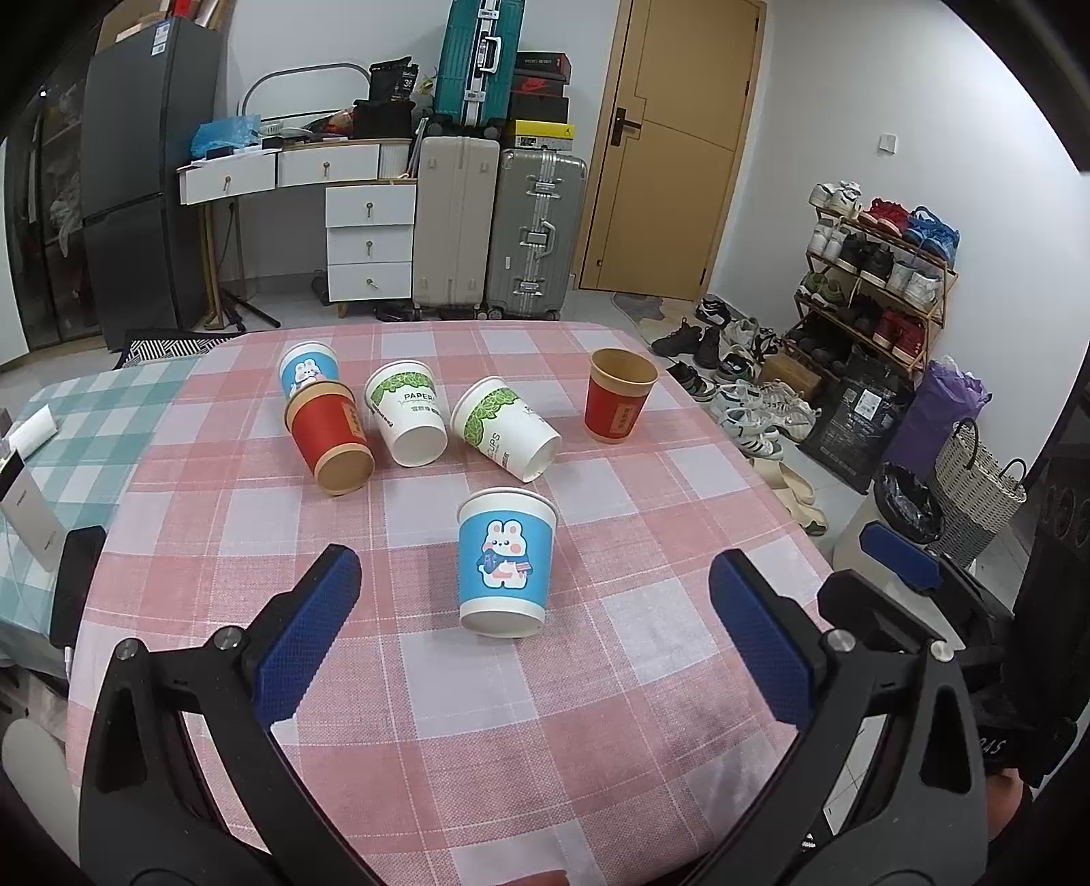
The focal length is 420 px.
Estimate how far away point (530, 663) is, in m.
0.248
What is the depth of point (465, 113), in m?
1.226
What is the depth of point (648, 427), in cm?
48.6
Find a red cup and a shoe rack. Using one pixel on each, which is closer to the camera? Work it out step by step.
Red cup: pixel (618, 404), depth ≈ 41.4 cm
Shoe rack: pixel (868, 343), depth ≈ 123.1 cm
Depths: 41.4 < 123.1
Closer to the camera: red cup
